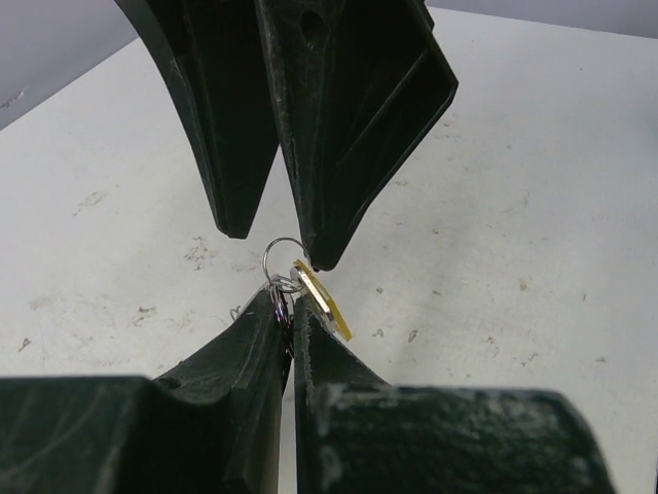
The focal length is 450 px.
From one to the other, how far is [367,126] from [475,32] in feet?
1.804

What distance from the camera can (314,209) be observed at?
14.4cm

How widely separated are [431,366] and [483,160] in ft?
0.744

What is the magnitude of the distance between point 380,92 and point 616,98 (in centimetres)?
46.8

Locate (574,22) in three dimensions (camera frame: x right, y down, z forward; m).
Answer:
(0.342, -0.314, 0.640)

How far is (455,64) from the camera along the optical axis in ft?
1.816

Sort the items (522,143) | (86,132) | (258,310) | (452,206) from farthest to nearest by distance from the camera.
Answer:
(86,132) > (522,143) > (452,206) > (258,310)

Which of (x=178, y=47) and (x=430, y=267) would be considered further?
(x=430, y=267)

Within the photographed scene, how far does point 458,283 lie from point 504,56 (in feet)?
1.164

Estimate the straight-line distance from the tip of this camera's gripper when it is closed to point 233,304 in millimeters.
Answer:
211

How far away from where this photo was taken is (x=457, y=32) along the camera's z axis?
61.4 cm

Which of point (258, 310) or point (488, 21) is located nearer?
point (258, 310)

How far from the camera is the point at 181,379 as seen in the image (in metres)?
0.074

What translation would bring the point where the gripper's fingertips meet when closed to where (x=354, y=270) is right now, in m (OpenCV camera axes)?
(0.034, 0.000, 0.216)

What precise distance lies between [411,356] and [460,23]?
1.647 ft

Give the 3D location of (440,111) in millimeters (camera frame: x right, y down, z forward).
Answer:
(38, -47, 157)

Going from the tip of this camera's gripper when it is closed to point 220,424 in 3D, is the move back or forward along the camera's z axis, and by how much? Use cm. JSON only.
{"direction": "back", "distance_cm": 10.0}

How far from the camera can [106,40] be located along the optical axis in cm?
65.4

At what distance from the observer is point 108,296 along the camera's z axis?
358 millimetres

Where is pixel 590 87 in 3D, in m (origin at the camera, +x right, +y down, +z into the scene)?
(0.290, -0.176, 0.509)

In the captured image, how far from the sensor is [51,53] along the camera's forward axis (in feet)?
1.964

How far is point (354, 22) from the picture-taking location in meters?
0.129

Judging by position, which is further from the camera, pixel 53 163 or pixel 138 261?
pixel 53 163

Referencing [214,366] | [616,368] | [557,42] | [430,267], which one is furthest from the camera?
[557,42]

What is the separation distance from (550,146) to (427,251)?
18.7 cm

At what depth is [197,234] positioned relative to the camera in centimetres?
39.7

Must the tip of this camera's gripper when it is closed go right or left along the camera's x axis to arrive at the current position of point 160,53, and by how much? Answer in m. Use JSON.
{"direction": "left", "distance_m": 0.045}
